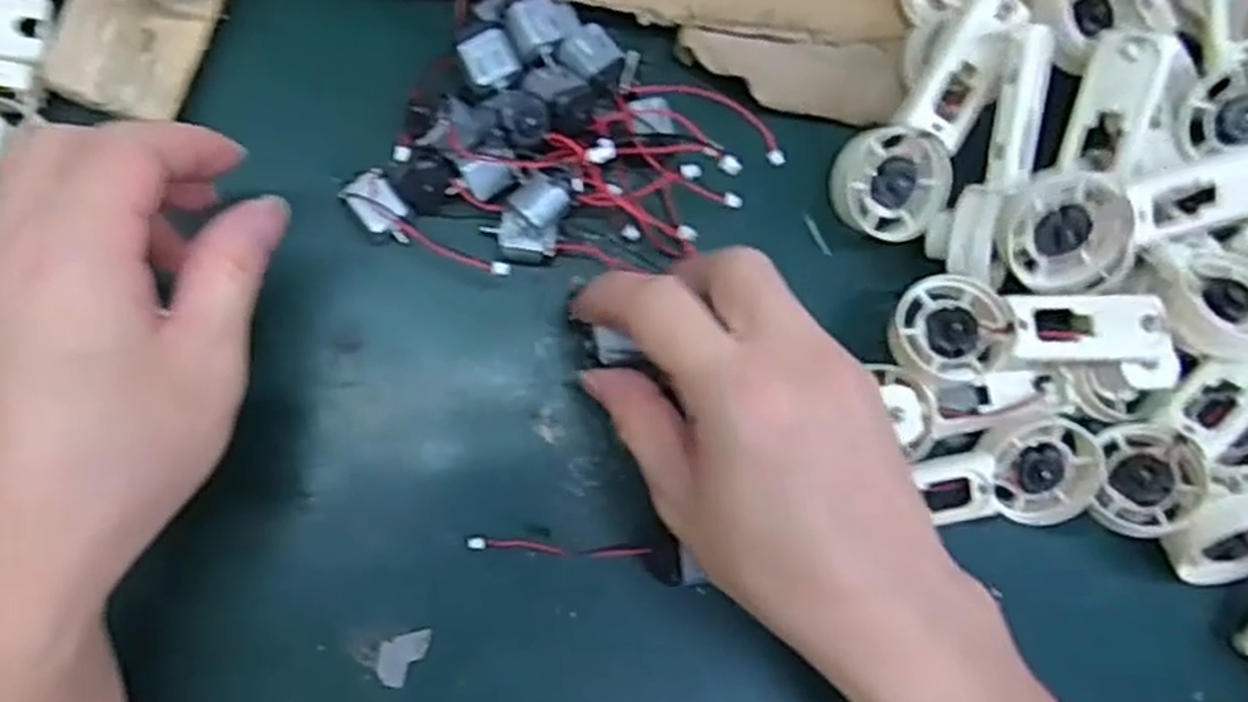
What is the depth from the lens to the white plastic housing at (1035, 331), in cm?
33.0
